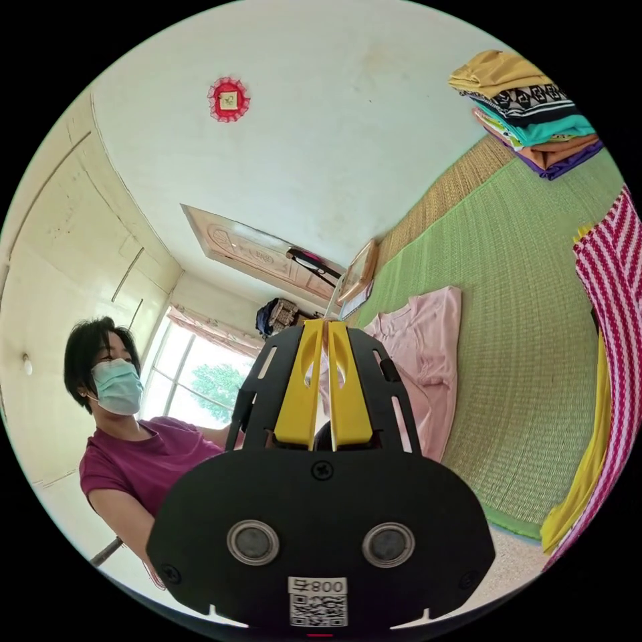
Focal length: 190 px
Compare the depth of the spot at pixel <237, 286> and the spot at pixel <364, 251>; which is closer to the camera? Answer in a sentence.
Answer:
The spot at pixel <364, 251> is closer.
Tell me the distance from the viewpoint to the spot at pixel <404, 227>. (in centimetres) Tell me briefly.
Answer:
Roughly 91 cm from the viewpoint.
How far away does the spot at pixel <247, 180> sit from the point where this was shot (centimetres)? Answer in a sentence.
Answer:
It's 101 cm away.
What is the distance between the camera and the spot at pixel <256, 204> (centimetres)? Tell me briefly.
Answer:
Depth: 124 cm.
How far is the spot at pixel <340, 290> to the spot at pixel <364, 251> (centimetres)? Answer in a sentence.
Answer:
I get 36 cm.
